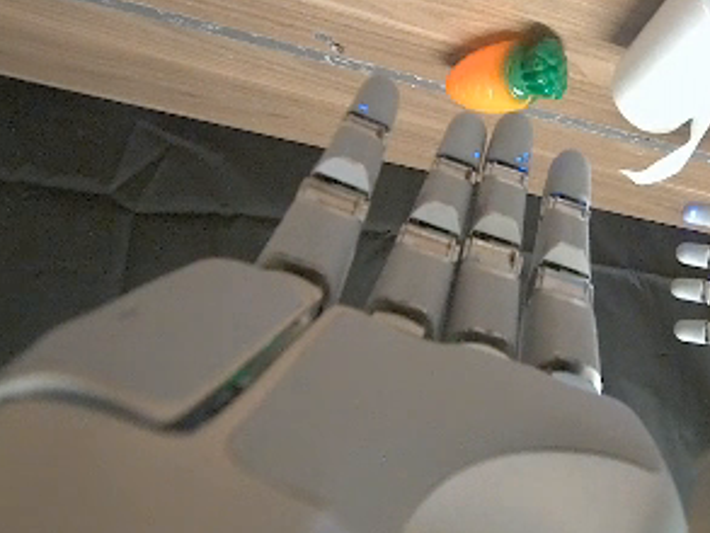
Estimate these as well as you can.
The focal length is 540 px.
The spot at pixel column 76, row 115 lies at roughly 62 centimeters from the camera.
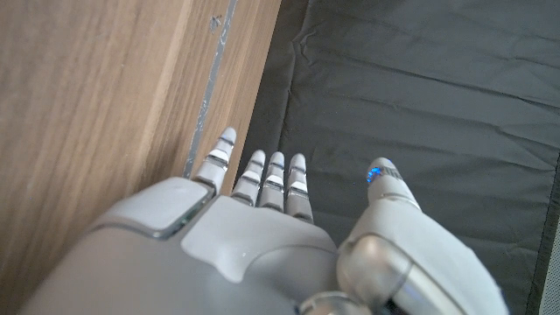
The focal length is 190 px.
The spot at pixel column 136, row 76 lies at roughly 13 centimeters from the camera.
